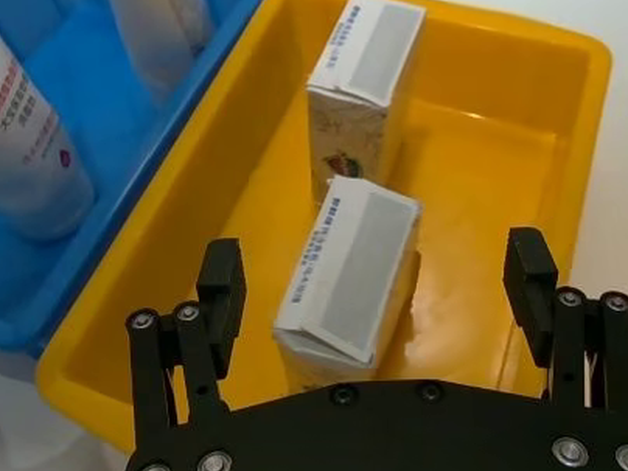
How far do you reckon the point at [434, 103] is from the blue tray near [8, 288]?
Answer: ~26 cm
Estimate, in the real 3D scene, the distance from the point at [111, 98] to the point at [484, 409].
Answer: ~34 cm
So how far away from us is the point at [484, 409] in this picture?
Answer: ~12 cm
